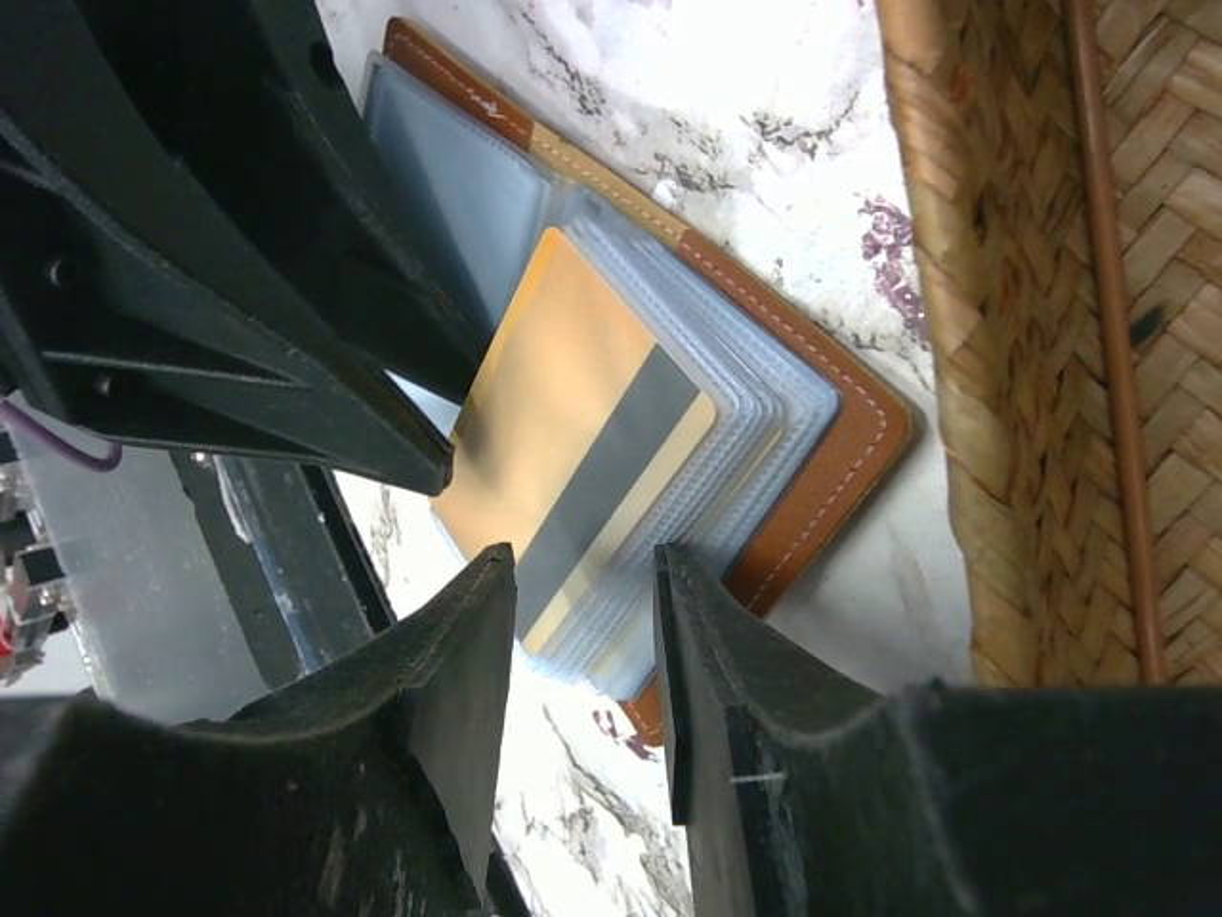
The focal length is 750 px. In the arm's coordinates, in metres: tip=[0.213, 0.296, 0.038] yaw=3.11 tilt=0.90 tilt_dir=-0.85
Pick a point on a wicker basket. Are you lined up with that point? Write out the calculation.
Wicker basket: pixel (1079, 430)
Spot straight below the gripper: (609, 553)
Error right in the picture ≈ 0.079 m
Error up in the picture ≈ 0.035 m
Picture right, in the arm's axes = (cos(yaw), sin(yaw)) = (cos(3.11), sin(3.11)) = (-1.000, 0.032)
Picture up, in the arm's axes = (-sin(yaw), cos(yaw)) = (-0.032, -1.000)
Move = error right × picture right + error up × picture up = 0.079 × (-1.000, 0.032) + 0.035 × (-0.032, -1.000) = (-0.080, -0.032) m
Target = tip + move = (0.213, 0.296) + (-0.080, -0.032) = (0.133, 0.264) m
Distance to move = √((-0.080)² + (-0.032)²) = 0.086 m
Lined up (within 0.02 m)? 0.086 ≥ 0.02, so no
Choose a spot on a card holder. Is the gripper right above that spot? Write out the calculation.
Card holder: pixel (867, 434)
Spot straight below the gripper: (609, 553)
Error right in the picture ≈ 0.048 m
Error up in the picture ≈ 0.030 m
Picture right, in the arm's axes = (cos(yaw), sin(yaw)) = (cos(3.11), sin(3.11)) = (-1.000, 0.032)
Picture up, in the arm's axes = (-sin(yaw), cos(yaw)) = (-0.032, -1.000)
Move = error right × picture right + error up × picture up = 0.048 × (-1.000, 0.032) + 0.030 × (-0.032, -1.000) = (-0.049, -0.028) m
Target = tip + move = (0.213, 0.296) + (-0.049, -0.028) = (0.164, 0.268) m
Distance to move = √((-0.049)² + (-0.028)²) = 0.056 m
Lined up (within 0.02 m)? 0.056 ≥ 0.02, so no
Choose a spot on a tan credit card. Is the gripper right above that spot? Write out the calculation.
Tan credit card: pixel (579, 425)
Spot straight below the gripper: (609, 553)
Error right in the picture ≈ -0.007 m
Error up in the picture ≈ 0.026 m
Picture right, in the arm's axes = (cos(yaw), sin(yaw)) = (cos(3.11), sin(3.11)) = (-1.000, 0.032)
Picture up, in the arm's axes = (-sin(yaw), cos(yaw)) = (-0.032, -1.000)
Move = error right × picture right + error up × picture up = -0.007 × (-1.000, 0.032) + 0.026 × (-0.032, -1.000) = (0.006, -0.026) m
Target = tip + move = (0.213, 0.296) + (0.006, -0.026) = (0.219, 0.270) m
Distance to move = √(0.006² + (-0.026)²) = 0.027 m
Lined up (within 0.02 m)? 0.027 ≥ 0.02, so no
